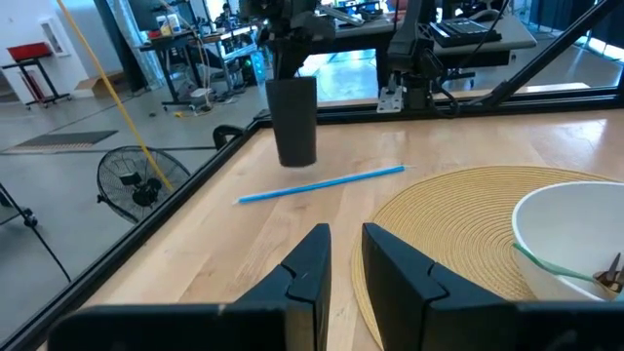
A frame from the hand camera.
- 30 millimetres wide hole, the black cup @ (291, 93) pass or not
Yes or no?
- no
- Please tell me how long the black cup @ (291, 93) is. In mm, please.
- 133 millimetres
- Which one's further back, the bowl @ (568, 215) or the black cup @ (291, 93)?
- the black cup
